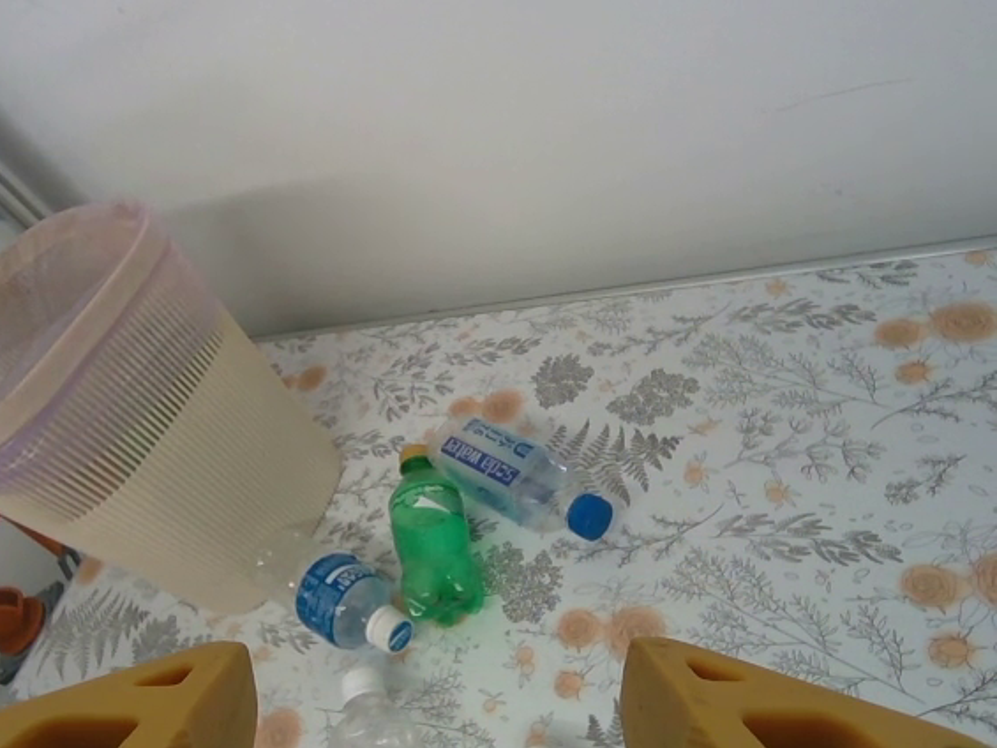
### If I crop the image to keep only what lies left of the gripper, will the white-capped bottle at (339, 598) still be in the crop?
yes

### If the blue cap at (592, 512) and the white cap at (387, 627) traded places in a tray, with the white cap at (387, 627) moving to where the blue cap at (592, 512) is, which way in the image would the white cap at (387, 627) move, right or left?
right

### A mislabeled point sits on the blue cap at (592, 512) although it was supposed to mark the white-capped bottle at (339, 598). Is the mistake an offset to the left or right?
right

